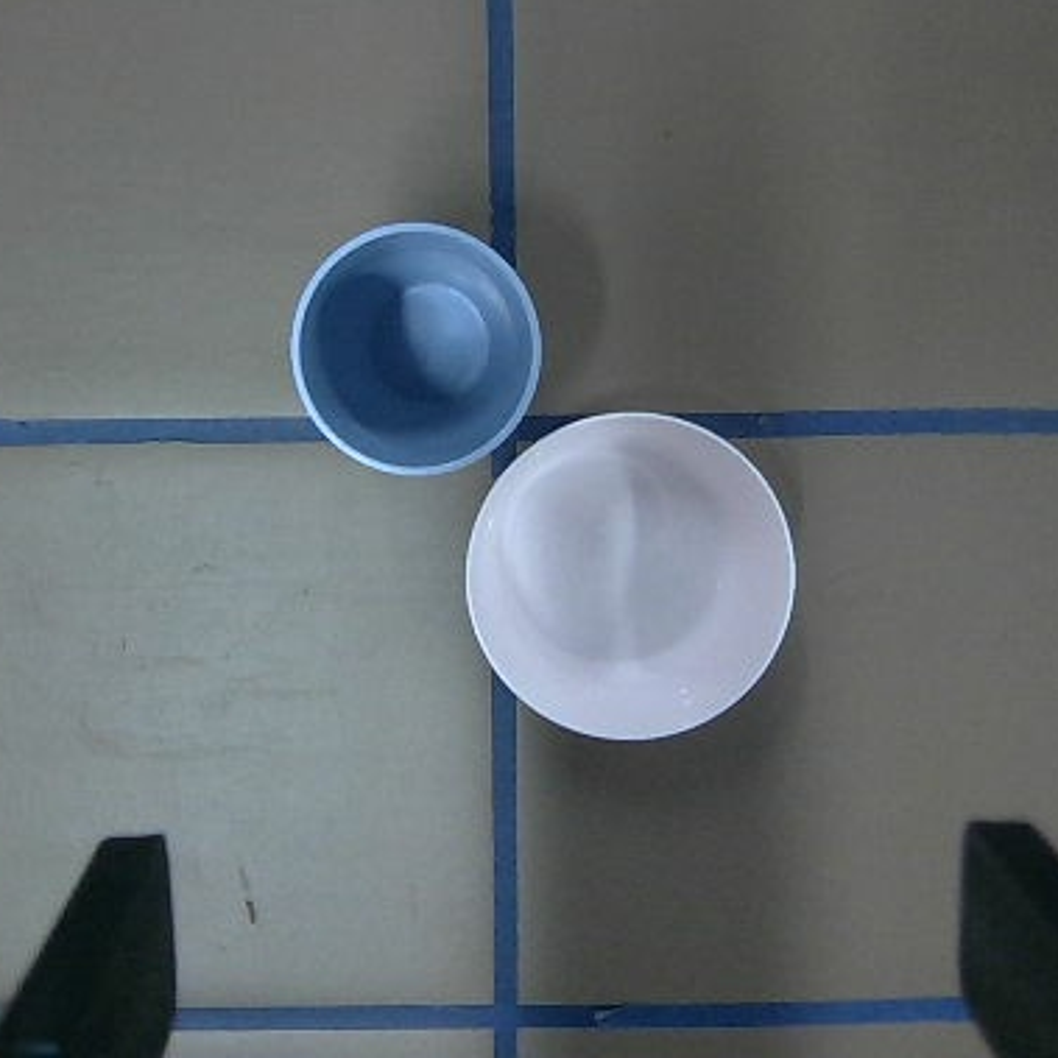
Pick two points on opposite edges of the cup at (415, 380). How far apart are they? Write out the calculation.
Physical size ≈ 8.9 cm
Opposite edges: (415, 224), (415, 473)
Size in pixels = 473 - 224 = 249 px
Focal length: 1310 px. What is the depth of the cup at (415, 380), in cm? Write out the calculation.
Distance = focal length * physical size / size in pixels = 1310 * 8.9 / 249 = 46.8 cm
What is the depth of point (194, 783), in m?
0.53
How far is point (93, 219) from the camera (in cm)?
50.7
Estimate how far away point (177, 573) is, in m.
0.52
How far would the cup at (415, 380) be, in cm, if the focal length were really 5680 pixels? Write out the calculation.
Distance = focal length * physical size / size in pixels = 5680 * 8.9 / 249 = 203.0 cm
